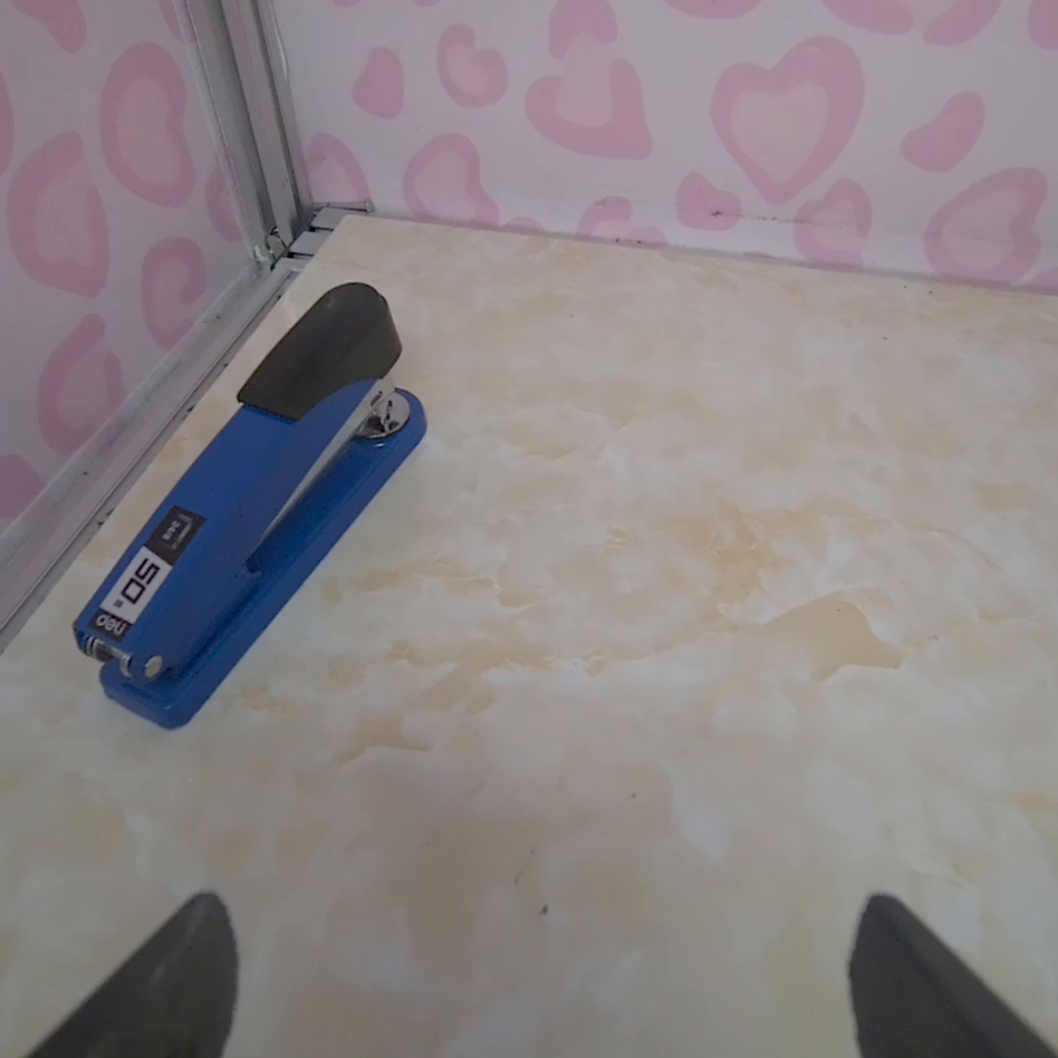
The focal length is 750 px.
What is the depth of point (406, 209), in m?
0.473
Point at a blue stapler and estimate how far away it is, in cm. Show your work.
Position in the image: (321, 434)
Edge pixels: (199, 457), (322, 558)
Size in the image = √((322 - 199)² + (558 - 457)²) = 159 px
Real size ≈ 5.2 cm
Depth = focal length · real size / size in the image = 750 · 5.2 / 159 = 24.5 cm
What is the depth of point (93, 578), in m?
0.268
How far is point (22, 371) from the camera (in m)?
0.338
